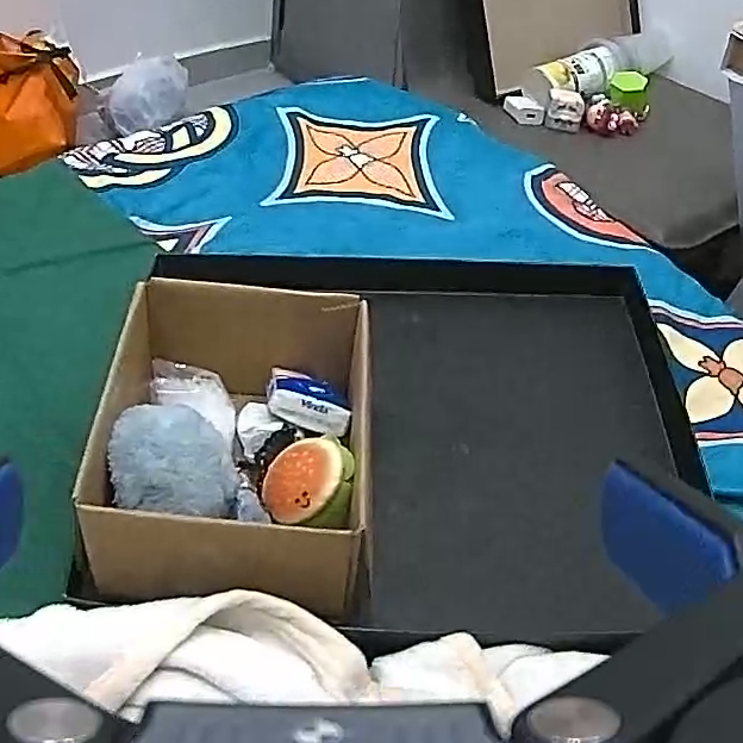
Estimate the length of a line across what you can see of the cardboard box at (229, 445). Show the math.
True size: about 16.4 cm
Opposite edges: (91, 433), (370, 458)
Size in the image = sqrt((370 - 91)^2 + (458 - 433)^2) = 280 px
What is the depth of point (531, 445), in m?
0.630
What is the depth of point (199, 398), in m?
0.581
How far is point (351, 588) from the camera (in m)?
0.466
